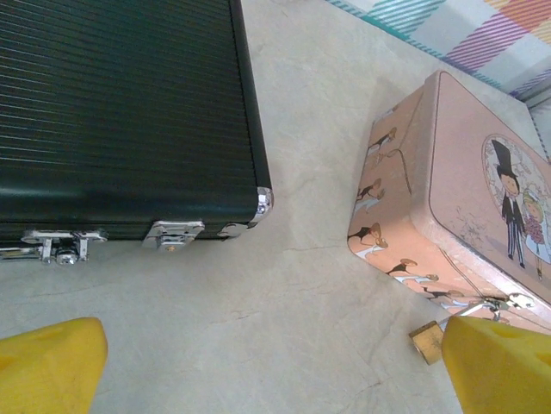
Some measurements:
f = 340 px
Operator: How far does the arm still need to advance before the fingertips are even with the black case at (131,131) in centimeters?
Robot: 9.4
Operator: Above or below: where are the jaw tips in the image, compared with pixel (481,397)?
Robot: above
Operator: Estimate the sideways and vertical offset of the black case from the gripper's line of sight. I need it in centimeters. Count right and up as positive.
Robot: -6.7, +3.4
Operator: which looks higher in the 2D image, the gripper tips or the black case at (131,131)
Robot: the black case at (131,131)
